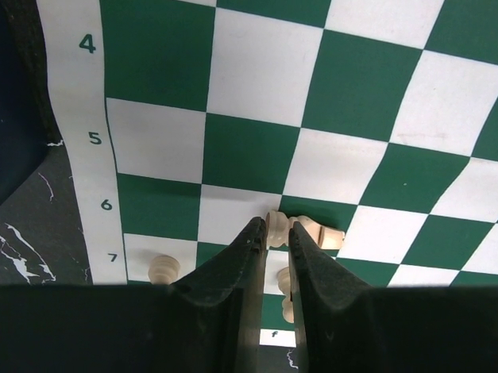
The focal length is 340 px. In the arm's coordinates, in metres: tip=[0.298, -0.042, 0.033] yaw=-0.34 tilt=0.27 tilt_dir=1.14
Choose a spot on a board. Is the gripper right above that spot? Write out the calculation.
Board: pixel (405, 117)
Where the gripper would land: (275, 204)
Gap right in the picture: about 0.052 m
Gap up in the picture: about 0.045 m
Picture right, in the arm's axes = (cos(yaw), sin(yaw)) = (cos(-0.34), sin(-0.34)) = (0.943, -0.333)
Picture up, in the arm's axes = (-sin(yaw), cos(yaw)) = (0.333, 0.943)
Move = gap right * picture right + gap up * picture up = 0.052 * (0.943, -0.333) + 0.045 * (0.333, 0.943) = (0.064, 0.025) m
Goal = tip + move = (0.298, -0.042) + (0.064, 0.025) = (0.362, -0.017) m
Distance to move = sqrt(0.064^2 + 0.025^2) = 0.069 m
Lined up (within 0.02 m)? 0.069 >= 0.02, so no
